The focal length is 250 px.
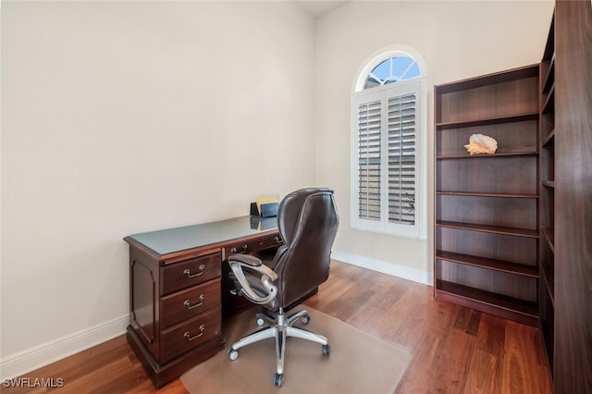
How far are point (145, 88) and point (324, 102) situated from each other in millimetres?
2292

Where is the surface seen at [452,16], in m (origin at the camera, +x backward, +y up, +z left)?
(-2.41, 1.75, -1.52)

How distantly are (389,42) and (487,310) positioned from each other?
288cm

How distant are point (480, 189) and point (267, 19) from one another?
2.88 m

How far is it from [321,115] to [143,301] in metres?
3.00

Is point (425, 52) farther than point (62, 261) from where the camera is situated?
Yes

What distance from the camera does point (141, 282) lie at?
5.41ft

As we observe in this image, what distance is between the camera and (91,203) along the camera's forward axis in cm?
169

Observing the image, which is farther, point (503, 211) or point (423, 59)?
point (423, 59)

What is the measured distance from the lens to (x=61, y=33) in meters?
1.55

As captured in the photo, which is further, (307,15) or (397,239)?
(307,15)

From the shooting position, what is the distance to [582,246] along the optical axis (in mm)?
1163

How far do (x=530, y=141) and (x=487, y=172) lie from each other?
1.20 feet

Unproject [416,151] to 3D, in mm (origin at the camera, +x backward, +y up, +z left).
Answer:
(-2646, 488, -1286)

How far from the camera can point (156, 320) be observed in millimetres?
1423

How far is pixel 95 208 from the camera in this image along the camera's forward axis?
1707 millimetres

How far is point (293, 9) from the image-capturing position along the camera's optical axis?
3.19 metres

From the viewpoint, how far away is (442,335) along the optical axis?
1.82 m

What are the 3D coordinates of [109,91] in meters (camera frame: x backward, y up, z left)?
(-1.74, 0.74, 1.31)

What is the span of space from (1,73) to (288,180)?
2427mm

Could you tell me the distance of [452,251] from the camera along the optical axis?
245cm

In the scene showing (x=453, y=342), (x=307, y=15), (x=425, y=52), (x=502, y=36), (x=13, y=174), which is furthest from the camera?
(x=307, y=15)

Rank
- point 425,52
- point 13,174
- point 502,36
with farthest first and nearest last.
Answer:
point 425,52 > point 502,36 > point 13,174
